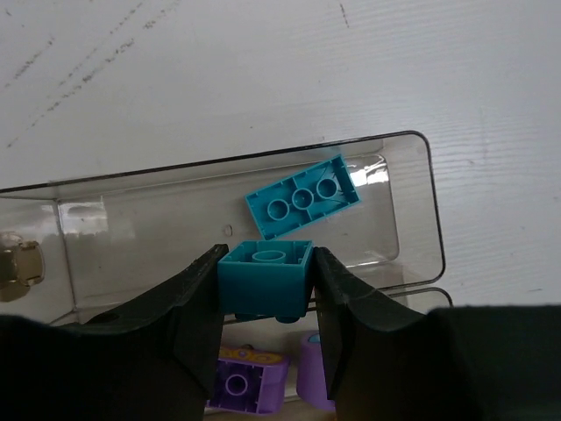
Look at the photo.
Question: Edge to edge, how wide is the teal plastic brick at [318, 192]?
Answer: 0.031 m

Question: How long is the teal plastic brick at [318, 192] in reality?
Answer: 0.062 m

